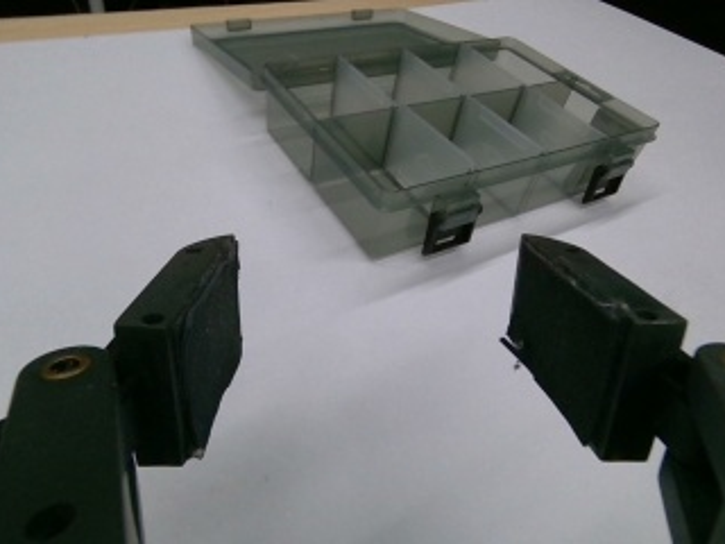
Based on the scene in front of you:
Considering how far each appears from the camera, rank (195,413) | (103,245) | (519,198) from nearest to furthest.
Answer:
(195,413)
(103,245)
(519,198)

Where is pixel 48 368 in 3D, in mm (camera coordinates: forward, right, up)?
(68, -45, -14)

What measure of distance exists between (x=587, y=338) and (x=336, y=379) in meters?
0.11

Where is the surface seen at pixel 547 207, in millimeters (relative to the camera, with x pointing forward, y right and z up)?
(284, 105, 37)

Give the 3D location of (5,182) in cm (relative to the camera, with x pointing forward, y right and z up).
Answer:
(22.4, -16.9, 4.2)

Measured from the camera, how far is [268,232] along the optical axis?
23.6 cm

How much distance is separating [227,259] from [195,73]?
294 millimetres

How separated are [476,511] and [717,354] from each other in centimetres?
10.8

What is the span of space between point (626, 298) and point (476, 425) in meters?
0.11

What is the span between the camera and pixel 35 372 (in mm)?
66

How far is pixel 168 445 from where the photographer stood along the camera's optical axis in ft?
0.24

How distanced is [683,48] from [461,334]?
20.55 inches

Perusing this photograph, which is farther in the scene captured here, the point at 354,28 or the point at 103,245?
the point at 354,28

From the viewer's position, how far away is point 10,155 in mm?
240

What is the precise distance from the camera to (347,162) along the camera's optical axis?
22.0cm

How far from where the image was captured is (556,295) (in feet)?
0.30

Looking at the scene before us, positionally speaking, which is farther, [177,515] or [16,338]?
[16,338]

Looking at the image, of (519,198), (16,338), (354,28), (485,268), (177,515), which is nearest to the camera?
(177,515)

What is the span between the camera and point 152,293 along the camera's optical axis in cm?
7.9

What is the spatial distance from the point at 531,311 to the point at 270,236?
15.8 cm

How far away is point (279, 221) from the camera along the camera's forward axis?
0.24 meters

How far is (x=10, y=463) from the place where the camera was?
5.2 cm

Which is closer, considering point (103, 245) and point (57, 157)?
point (103, 245)
